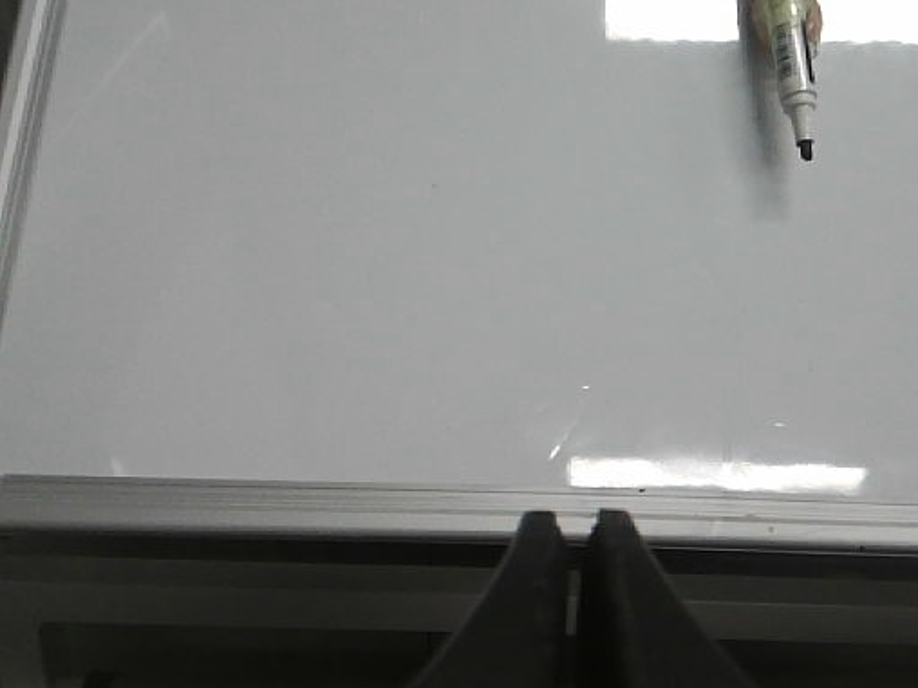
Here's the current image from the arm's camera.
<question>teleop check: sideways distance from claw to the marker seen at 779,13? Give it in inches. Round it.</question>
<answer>About 3 inches right.</answer>
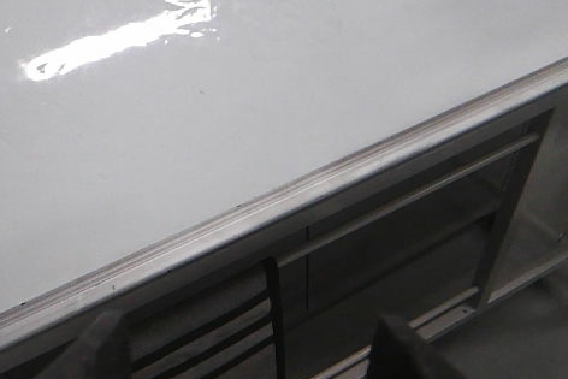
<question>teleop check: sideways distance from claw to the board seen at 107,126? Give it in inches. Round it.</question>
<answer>About 3 inches left.</answer>
